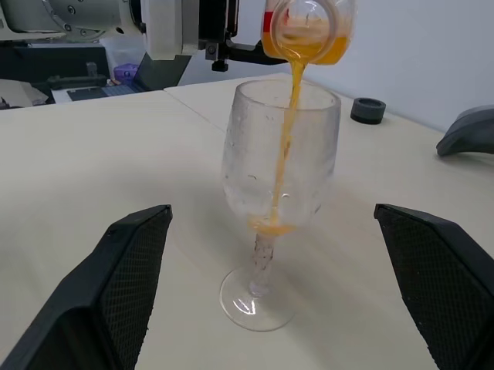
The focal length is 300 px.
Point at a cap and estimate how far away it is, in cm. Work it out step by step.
Position in the image: (367, 111)
Edges: (353, 107), (383, 115)
Apparent size = √((383 − 353)² + (115 − 107)²) = 31 px
True size ≈ 6.0 cm
Depth = focal length × true size / apparent size = 300 × 6.0 / 31 = 58.1 cm
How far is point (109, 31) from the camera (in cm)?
23.1
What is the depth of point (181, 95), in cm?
69.6
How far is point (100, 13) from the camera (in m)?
0.22
